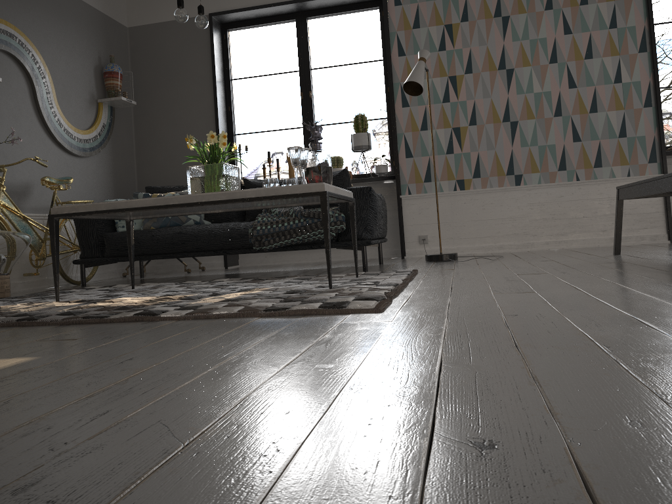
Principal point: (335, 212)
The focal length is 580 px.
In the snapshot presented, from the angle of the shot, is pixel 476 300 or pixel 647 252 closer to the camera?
pixel 476 300

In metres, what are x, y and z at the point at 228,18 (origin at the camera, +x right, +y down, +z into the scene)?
(-1.12, -2.01, 6.04)

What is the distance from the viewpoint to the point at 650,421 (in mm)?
738

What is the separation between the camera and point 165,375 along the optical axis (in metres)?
1.19

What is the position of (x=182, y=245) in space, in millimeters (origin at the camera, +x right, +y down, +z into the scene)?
(-1089, 238, 4125)

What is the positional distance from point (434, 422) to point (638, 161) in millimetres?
5045

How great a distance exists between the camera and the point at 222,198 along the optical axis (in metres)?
2.76

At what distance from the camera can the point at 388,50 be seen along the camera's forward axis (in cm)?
556

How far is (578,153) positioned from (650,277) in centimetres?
308

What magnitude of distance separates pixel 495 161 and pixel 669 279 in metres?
3.16

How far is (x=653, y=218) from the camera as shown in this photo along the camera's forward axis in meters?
5.06

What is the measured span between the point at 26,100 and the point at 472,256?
152 inches

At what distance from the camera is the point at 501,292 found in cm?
224

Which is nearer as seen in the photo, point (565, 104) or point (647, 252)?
point (647, 252)

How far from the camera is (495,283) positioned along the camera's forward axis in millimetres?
2600

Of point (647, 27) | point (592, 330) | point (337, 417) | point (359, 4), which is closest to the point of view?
point (337, 417)

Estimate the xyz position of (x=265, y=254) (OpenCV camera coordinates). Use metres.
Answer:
(-0.74, 0.44, 6.10)

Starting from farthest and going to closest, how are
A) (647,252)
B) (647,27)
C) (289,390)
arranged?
(647,27) > (647,252) > (289,390)

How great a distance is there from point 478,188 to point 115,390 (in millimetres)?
4664

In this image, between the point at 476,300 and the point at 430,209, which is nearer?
the point at 476,300

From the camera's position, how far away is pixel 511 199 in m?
5.32

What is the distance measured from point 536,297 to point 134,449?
61.9 inches

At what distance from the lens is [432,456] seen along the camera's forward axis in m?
0.67
